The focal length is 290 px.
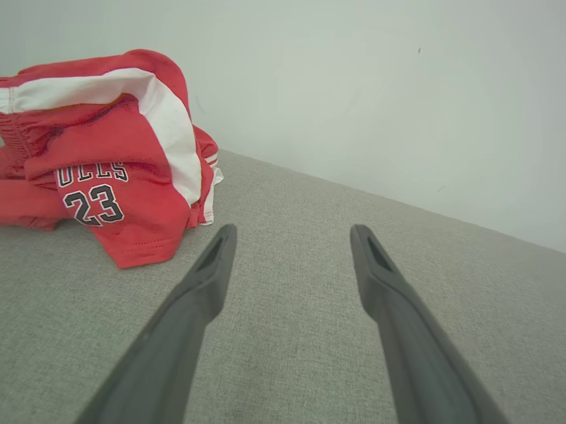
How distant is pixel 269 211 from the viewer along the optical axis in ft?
1.068

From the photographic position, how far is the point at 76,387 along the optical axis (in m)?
0.164

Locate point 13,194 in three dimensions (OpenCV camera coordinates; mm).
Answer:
(-211, -14, 222)

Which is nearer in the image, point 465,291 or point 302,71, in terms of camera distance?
point 465,291

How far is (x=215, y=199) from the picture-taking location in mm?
325

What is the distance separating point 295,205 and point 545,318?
0.929 ft

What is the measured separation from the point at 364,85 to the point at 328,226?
0.361 metres

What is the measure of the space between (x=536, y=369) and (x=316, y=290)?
0.629 ft

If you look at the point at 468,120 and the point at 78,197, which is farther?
the point at 468,120

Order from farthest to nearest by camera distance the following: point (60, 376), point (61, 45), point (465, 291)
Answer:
point (61, 45)
point (465, 291)
point (60, 376)

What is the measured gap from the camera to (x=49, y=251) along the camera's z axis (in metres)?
0.225

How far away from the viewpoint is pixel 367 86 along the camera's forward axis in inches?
21.62

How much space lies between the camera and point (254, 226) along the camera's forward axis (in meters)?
0.297

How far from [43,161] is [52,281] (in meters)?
0.088

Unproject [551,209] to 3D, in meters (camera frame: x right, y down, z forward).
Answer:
(0.616, -0.006, 0.629)

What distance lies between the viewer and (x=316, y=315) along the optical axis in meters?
0.227

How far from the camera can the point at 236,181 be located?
1.208 ft

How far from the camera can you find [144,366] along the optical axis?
2.30 inches

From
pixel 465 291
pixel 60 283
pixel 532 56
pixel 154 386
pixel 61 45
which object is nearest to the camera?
pixel 154 386

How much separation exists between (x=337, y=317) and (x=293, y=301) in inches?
1.44

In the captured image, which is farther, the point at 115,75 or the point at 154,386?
the point at 115,75

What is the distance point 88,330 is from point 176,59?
543 millimetres

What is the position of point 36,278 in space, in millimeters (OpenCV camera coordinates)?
(-177, 48, 206)
